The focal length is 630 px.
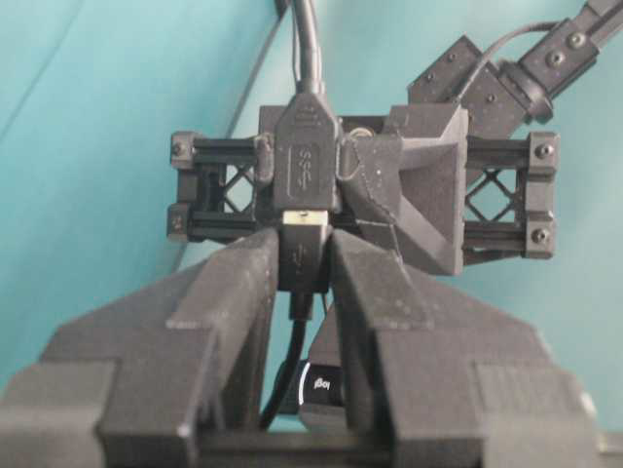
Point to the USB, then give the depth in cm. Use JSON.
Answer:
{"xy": [303, 262], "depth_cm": 16.0}

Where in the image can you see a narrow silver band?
(303,216)

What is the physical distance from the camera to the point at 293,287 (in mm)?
162

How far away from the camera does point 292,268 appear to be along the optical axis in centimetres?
16.1

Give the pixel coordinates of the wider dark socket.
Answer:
(303, 161)

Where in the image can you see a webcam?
[321,385]
